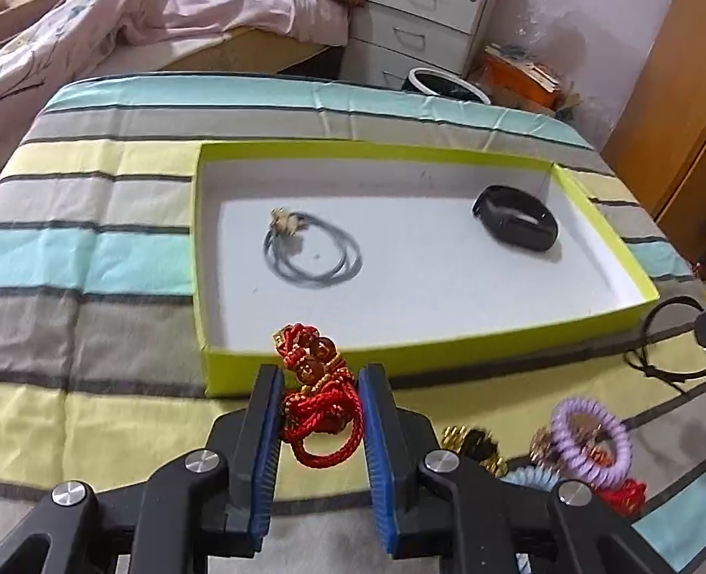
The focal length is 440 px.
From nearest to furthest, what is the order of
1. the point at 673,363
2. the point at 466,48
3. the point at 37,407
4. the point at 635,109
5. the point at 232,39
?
1. the point at 37,407
2. the point at 673,363
3. the point at 232,39
4. the point at 466,48
5. the point at 635,109

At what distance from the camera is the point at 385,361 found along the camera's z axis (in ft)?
0.612

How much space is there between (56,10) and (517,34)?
4.921 ft

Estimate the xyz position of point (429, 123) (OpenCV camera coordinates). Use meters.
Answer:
(0.074, -0.153, 0.393)

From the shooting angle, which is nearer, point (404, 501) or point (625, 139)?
point (404, 501)

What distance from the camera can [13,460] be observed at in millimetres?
129

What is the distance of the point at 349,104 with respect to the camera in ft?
1.255

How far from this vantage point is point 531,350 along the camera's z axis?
0.747ft

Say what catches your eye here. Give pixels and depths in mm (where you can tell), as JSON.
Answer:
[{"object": "striped table", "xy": [43, 263], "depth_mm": 193}, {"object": "white nightstand", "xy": [423, 12], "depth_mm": 1105}, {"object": "lime-green tray", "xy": [402, 356], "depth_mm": 186}, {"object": "black wristband", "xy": [516, 227], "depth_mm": 282}, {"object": "blue coil tie", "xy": [534, 478]}, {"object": "purple coil hair tie", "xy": [592, 432]}]

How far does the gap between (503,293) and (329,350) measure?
0.164 meters

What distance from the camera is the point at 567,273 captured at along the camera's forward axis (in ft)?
0.947

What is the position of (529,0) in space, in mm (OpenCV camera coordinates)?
(677, -1047, 1290)

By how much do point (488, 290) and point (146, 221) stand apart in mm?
208

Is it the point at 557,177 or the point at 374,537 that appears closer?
the point at 374,537

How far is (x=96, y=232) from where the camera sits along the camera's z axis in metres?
0.219

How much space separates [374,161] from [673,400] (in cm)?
26.8

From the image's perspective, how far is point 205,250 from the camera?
228mm

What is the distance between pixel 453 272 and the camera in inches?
10.28
